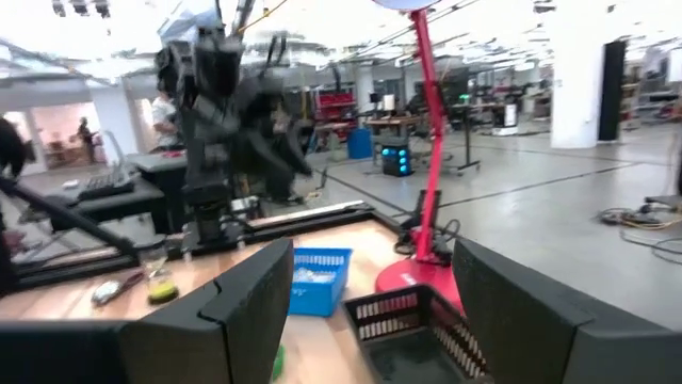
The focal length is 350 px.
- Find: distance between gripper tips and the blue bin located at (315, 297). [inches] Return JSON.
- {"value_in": 14.5}
